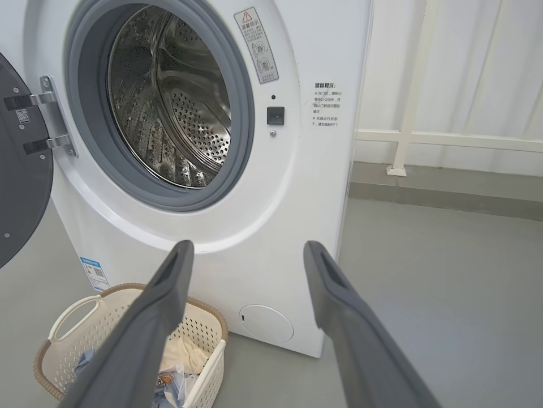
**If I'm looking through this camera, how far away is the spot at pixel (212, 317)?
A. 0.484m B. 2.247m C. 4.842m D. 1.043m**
A

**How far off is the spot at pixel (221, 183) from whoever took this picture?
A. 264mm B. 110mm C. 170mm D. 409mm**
D

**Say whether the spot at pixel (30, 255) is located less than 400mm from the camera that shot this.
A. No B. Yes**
A

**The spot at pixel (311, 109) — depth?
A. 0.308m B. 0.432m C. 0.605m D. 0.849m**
A

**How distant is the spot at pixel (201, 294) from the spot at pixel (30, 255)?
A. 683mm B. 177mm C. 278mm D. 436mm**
A

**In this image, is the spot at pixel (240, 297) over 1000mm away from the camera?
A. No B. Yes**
A

